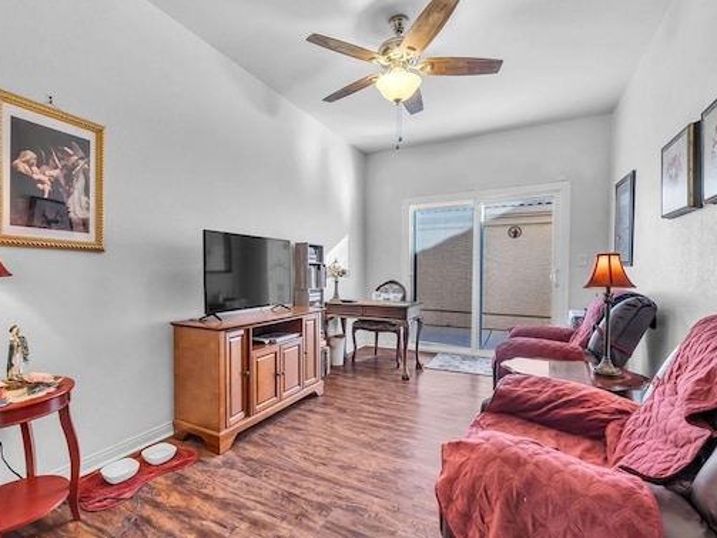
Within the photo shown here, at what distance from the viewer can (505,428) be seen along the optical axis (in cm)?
151

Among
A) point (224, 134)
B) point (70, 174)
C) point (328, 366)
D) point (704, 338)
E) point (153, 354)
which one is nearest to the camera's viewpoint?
point (704, 338)

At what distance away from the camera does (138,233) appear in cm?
225

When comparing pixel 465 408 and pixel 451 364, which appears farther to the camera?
pixel 451 364

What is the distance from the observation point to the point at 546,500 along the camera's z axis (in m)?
0.89

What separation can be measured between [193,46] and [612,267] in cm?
308

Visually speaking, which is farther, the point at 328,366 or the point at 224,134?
the point at 328,366

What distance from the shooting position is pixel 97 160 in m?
2.01

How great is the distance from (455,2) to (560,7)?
3.61 ft

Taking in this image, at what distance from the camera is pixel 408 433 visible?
257 cm

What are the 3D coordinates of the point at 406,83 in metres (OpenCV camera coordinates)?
(0.28, -1.11, 2.19)

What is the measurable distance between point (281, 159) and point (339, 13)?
1.49m

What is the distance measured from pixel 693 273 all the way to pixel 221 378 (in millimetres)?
2712

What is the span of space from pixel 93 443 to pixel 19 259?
1.09 metres

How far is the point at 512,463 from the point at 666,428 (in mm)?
494

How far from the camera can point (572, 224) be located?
424 centimetres

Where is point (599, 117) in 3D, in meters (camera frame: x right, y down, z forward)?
(2.61, -1.65, 4.10)

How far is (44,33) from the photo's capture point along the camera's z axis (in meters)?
1.79

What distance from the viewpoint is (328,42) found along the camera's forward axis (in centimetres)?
204

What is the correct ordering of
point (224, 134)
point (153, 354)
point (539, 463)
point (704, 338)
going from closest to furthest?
point (539, 463) → point (704, 338) → point (153, 354) → point (224, 134)

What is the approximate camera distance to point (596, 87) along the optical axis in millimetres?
3452

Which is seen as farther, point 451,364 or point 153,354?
point 451,364

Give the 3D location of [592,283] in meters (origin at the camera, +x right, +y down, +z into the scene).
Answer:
(1.29, 0.08, 2.10)
